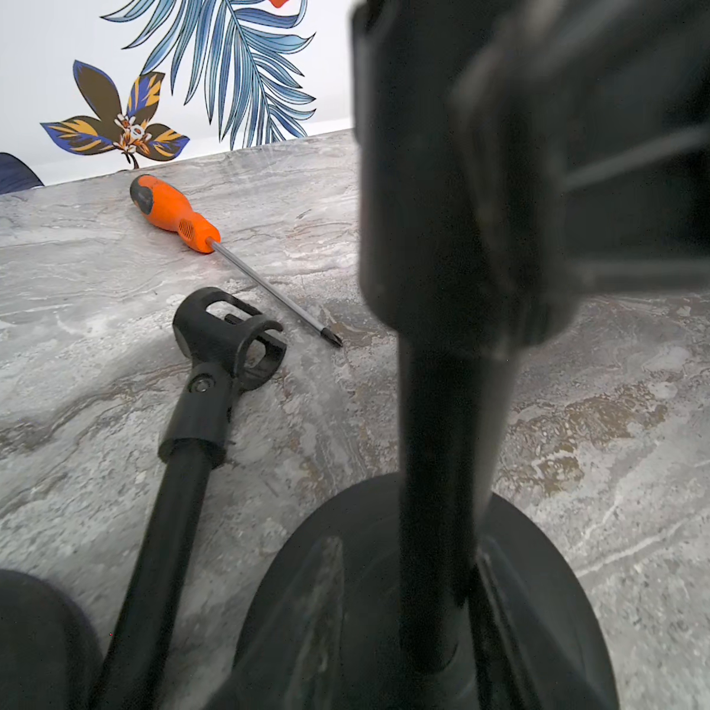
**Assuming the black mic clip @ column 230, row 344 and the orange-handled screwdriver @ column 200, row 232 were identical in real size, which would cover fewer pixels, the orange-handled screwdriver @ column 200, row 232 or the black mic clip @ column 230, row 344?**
the orange-handled screwdriver

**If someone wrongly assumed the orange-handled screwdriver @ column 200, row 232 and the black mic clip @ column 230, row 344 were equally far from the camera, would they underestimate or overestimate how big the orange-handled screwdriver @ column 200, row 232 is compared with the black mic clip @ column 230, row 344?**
underestimate

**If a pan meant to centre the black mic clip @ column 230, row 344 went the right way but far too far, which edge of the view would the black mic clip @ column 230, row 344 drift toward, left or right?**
right

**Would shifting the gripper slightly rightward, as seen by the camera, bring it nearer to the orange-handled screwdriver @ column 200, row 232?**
no

